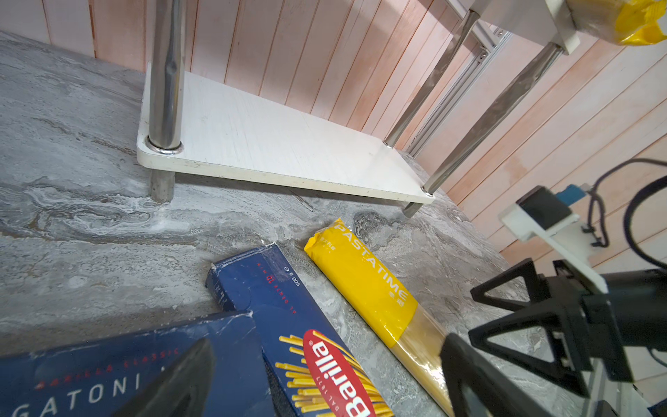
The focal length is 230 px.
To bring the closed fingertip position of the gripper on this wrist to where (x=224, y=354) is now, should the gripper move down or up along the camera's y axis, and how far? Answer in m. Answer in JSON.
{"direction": "down", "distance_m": 0.026}

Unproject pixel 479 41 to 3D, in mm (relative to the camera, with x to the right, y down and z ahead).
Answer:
(446, -474, 678)

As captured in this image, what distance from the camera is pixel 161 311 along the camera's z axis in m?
0.194

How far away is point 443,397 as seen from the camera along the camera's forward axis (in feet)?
0.812

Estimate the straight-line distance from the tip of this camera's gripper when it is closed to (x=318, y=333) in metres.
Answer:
0.117

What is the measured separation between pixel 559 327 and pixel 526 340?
343 mm

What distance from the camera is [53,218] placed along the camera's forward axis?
0.200 m

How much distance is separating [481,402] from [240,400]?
117 mm

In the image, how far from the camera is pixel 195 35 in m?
0.433

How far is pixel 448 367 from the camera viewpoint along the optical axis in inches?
3.52

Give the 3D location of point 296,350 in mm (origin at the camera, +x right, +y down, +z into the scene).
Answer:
(-24, 101, 187)

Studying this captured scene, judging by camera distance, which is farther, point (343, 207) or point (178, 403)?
point (343, 207)

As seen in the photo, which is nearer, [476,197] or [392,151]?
[392,151]

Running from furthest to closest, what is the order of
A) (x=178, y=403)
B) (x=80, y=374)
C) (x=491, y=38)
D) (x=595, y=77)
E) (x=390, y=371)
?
(x=491, y=38)
(x=595, y=77)
(x=390, y=371)
(x=80, y=374)
(x=178, y=403)

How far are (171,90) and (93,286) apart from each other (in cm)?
15.8

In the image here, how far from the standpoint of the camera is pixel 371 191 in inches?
15.04

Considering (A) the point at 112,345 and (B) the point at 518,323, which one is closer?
(A) the point at 112,345

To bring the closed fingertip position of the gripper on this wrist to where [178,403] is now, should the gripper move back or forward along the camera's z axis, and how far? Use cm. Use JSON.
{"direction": "back", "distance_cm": 2.4}

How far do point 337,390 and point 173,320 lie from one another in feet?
0.473

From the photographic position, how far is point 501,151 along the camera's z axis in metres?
0.717

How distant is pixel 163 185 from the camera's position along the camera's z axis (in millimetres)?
244

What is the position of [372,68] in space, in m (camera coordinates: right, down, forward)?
(0.126, -0.374, 0.635)

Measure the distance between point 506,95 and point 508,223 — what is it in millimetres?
267

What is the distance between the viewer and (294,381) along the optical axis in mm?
175

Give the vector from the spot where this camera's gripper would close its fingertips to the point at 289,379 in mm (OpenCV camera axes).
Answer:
(-27, 64, 81)

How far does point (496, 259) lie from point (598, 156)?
328 mm

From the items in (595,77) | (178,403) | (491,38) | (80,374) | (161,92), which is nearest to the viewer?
(178,403)
